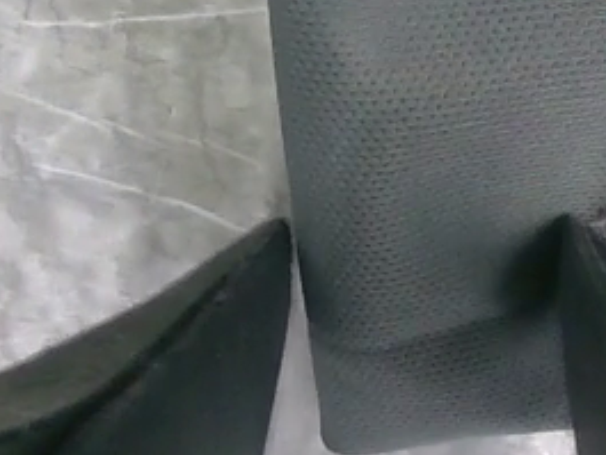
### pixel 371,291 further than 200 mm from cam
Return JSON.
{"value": false}

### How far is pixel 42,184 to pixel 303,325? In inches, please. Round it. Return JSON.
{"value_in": 2}

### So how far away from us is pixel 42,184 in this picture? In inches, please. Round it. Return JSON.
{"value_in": 6}

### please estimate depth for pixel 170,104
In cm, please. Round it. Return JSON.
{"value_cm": 14}

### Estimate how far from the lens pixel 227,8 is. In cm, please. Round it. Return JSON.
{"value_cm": 14}

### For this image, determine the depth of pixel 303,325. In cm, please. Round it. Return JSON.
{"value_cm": 17}

